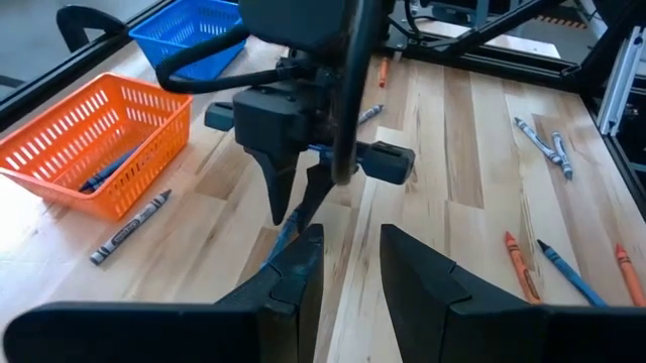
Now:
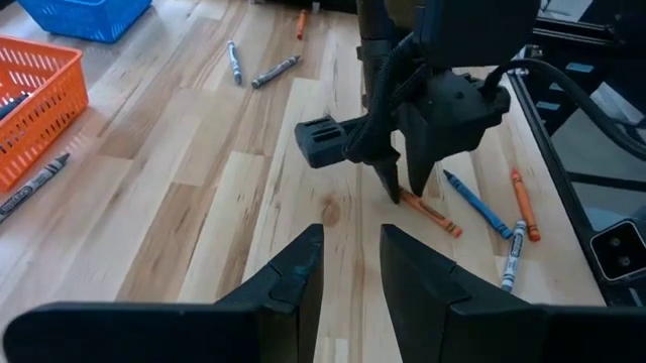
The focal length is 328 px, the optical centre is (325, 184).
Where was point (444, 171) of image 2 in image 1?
[538, 241]
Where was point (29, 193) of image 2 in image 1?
[136, 226]
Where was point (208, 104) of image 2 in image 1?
hidden
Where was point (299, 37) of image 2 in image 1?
[381, 85]
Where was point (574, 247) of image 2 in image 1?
out of view
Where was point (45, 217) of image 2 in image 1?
[149, 251]
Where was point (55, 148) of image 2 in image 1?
[158, 183]
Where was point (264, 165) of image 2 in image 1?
[352, 217]
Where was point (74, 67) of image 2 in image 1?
[184, 110]
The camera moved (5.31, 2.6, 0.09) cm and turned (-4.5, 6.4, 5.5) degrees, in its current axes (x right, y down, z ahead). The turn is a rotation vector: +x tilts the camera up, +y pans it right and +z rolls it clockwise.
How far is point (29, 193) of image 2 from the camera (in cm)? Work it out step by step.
Same point in image 1: (136, 226)
Lens distortion: small
Without the rotation = (136, 226) rotated by (4.5, -6.4, -5.5) degrees = (90, 223)
Shift in x = 90 - 29 = 61 px
Pixels from centre = 90 - 325 = -235 px
Depth = (focal length * move right - pixels from centre * move ahead) / shift = (328 * 5.31 - (-235) * 0.09) / 61 = (1741.68 - (-21.15)) / 61 = 1762.83 / 61 = 28.9 cm
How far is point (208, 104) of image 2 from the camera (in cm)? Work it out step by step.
Same point in image 1: hidden, so can't triangulate
Estimated depth ~ 37.9 cm
